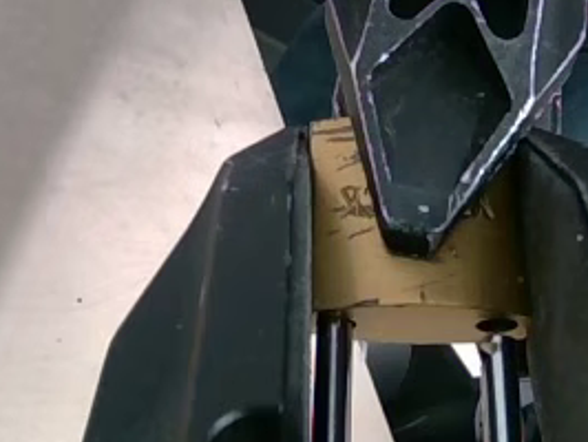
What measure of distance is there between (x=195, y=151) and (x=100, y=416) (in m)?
0.239

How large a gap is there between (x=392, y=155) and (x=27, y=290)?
6.93 inches

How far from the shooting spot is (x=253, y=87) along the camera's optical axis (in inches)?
13.12

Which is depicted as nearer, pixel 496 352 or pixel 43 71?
pixel 496 352

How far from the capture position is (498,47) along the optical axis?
8.8 cm

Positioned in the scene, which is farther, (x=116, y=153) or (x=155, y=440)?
(x=116, y=153)

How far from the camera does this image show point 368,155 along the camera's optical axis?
0.086 meters

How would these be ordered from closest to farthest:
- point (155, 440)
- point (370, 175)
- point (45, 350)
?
point (155, 440) → point (370, 175) → point (45, 350)

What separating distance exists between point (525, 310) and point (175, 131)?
228 millimetres

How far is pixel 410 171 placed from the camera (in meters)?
0.085

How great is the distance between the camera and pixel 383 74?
0.290 ft

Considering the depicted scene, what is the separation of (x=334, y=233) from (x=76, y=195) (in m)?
0.191

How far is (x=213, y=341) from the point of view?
0.066 meters

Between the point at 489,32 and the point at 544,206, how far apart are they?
2.0 centimetres

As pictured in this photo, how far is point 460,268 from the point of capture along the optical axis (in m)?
0.084

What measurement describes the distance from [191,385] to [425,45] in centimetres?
4.5

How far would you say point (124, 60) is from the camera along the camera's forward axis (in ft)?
0.991

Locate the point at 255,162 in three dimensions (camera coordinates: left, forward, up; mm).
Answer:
(4, 83, 6)

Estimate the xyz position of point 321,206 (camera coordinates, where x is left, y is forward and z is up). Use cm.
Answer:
(-0.3, 8.7, 0.2)

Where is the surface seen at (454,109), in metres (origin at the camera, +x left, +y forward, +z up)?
(-0.016, 0.087, 0.011)

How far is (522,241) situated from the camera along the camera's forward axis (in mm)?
85

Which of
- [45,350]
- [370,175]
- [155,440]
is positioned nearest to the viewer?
[155,440]

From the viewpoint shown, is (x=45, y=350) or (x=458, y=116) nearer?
(x=458, y=116)
